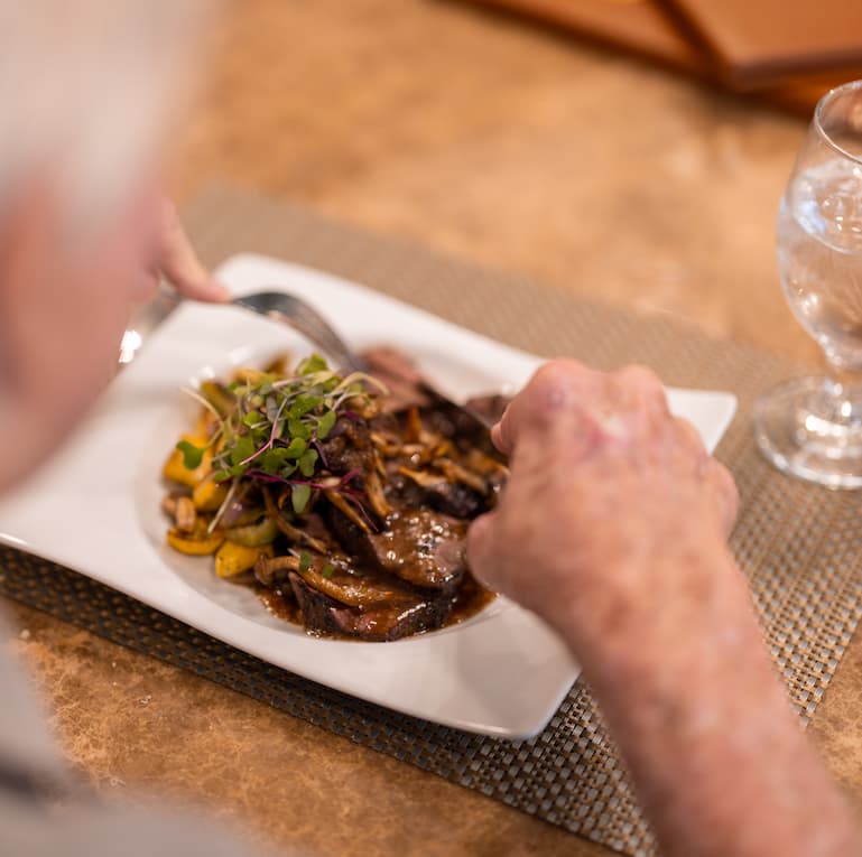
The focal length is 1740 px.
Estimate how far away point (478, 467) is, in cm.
80.0
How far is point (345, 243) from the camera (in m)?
0.996
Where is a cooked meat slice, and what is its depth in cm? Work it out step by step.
Position in the image: (369, 617)
Edges: (300, 608), (444, 620)
Apparent size = sqrt((444 - 300)^2 + (620 - 608)^2) = 144 px
Actual size ≈ 6.0 cm
Distance = focal length * actual size / apparent size = 1740 * 6.0 / 144 = 72.5 cm
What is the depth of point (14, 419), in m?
0.517
